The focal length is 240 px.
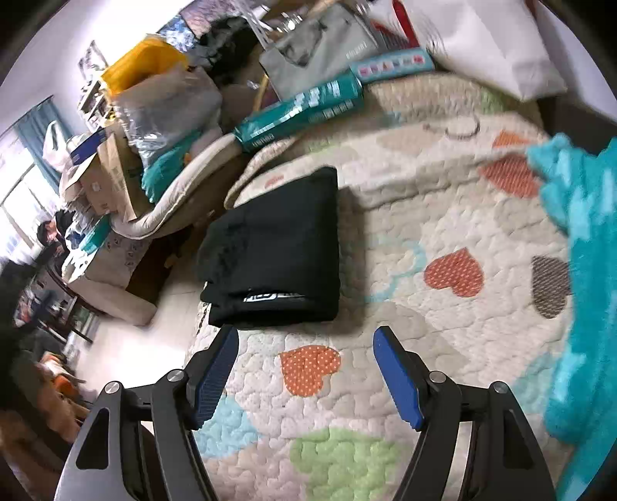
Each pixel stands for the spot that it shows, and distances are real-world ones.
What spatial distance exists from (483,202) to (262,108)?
28.34 inches

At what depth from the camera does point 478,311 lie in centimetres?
17.2

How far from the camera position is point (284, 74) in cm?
59.4

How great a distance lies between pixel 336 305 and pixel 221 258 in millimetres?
153

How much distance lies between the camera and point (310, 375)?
0.681 ft

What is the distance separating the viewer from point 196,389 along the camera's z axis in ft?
0.218

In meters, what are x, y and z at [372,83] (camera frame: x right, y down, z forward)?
(0.162, -0.437, 0.428)

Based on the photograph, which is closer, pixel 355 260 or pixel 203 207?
pixel 355 260

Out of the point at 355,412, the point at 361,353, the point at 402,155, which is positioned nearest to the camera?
the point at 355,412

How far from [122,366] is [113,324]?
48.6 centimetres

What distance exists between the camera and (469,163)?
9.31 inches

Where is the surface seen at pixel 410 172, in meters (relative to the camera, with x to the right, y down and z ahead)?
(0.139, -0.123, 0.272)

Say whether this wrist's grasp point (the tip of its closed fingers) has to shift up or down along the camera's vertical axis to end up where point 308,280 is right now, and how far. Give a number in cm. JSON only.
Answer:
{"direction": "up", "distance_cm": 2.3}

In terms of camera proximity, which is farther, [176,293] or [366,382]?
[176,293]

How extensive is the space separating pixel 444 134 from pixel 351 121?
0.212 meters

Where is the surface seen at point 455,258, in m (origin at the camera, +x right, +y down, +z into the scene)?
(0.157, -0.007, 0.212)

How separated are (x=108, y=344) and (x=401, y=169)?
1789 millimetres

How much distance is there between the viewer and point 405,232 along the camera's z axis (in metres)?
0.259

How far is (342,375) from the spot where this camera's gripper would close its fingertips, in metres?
0.098

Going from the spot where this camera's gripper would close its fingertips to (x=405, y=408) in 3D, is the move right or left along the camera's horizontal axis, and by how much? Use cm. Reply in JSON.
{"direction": "right", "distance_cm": 3.4}

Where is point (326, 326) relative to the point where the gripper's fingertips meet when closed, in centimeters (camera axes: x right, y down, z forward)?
(2.1, 2.5, 10.5)

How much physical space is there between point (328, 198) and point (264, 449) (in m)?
0.273

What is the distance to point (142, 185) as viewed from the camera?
59.3 centimetres

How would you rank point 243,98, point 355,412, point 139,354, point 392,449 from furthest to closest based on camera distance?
point 139,354, point 243,98, point 355,412, point 392,449

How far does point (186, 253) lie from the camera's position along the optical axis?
1.230 meters

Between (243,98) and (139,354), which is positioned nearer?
(243,98)

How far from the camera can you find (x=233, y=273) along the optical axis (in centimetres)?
25.7
